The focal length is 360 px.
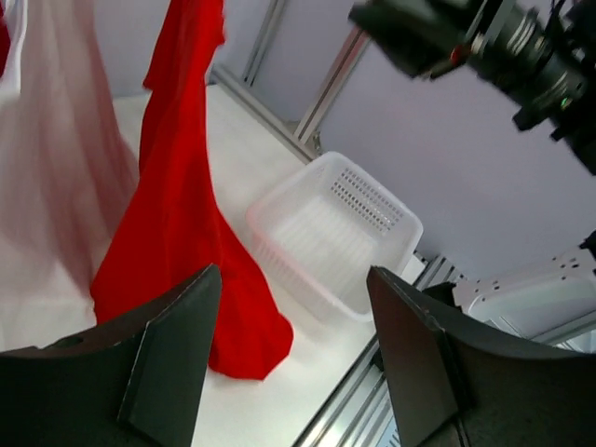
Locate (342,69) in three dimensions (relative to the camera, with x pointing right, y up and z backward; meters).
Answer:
(0.090, 0.332, -0.761)

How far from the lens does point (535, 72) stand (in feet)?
0.992

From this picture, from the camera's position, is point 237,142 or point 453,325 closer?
point 453,325

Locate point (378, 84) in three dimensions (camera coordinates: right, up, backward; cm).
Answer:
(17.7, 31.9, -80.8)

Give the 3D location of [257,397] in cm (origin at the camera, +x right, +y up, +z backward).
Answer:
(-5.8, -23.8, -50.4)

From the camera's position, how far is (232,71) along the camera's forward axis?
1016 mm

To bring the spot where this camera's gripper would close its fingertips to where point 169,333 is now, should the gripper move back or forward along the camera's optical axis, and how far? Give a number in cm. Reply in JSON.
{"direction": "back", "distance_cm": 5.9}

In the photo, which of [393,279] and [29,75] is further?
[29,75]

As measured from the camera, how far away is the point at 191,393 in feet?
0.361

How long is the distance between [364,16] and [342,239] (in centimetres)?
53.0

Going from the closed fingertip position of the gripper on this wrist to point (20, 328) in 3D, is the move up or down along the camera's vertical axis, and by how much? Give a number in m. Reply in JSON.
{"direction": "down", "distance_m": 0.053}

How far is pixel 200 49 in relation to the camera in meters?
0.242

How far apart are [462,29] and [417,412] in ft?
0.903

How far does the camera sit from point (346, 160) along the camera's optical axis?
2.641ft

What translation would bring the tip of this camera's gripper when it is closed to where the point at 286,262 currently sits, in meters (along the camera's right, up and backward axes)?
(-0.018, -0.034, -0.398)

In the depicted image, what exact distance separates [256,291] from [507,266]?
2.005ft

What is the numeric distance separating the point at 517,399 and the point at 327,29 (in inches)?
37.73

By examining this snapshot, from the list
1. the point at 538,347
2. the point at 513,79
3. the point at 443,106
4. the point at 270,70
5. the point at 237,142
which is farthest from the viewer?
the point at 270,70

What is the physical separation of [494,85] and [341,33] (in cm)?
62.6

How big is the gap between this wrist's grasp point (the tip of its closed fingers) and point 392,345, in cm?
5.1

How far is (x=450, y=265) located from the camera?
909mm

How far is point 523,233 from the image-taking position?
2.562ft

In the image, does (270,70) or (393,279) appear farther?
(270,70)

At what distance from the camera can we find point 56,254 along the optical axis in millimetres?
314

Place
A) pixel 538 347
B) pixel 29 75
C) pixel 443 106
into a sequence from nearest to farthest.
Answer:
pixel 538 347 < pixel 29 75 < pixel 443 106

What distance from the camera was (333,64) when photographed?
0.764 metres

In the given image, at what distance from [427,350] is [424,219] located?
0.861 m
